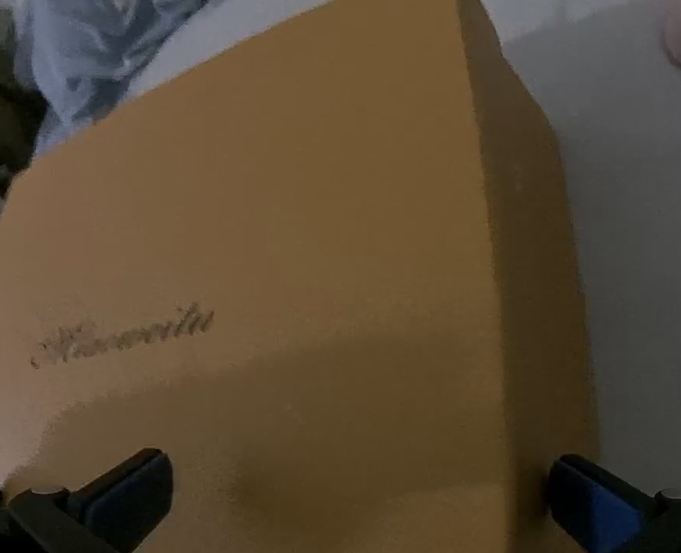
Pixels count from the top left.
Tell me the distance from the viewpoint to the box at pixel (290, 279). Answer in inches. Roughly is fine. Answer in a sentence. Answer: It's 6 inches away.
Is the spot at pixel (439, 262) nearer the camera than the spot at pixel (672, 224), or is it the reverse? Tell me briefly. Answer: Going with the spot at pixel (439, 262).
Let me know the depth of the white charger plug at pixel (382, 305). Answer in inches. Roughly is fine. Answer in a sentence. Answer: I can't find the white charger plug in this picture.
